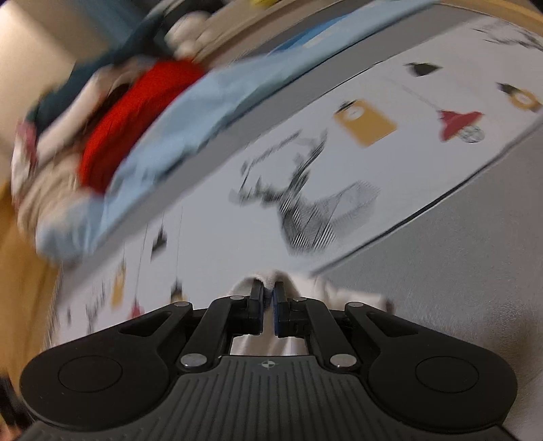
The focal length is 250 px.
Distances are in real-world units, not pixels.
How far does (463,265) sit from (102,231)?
97.7cm

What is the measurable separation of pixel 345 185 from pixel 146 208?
1.832 ft

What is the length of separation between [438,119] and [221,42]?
107.7 cm

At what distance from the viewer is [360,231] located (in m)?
0.25

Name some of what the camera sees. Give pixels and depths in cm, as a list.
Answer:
- grey tabletop (457, 265): 17.1 cm
- mat (237, 221): 37.6 cm
- white garment (325, 288): 23.6 cm

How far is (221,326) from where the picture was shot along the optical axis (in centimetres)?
7.5

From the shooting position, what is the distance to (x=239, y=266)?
325 millimetres

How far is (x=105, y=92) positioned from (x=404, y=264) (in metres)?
0.94

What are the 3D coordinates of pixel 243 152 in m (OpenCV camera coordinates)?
(-0.050, -0.145, 0.475)

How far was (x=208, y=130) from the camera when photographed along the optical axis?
0.60 meters

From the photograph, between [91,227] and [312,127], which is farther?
[91,227]

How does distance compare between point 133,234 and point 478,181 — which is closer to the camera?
point 478,181

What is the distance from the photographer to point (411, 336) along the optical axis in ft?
0.20

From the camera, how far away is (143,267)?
48.4 centimetres

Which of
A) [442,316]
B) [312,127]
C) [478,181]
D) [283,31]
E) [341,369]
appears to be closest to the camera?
[341,369]

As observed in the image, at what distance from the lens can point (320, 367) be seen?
0.181 feet

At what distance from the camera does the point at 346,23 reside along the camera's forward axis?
56.0 centimetres

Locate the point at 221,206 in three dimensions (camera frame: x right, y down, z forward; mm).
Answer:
(-80, -35, 421)
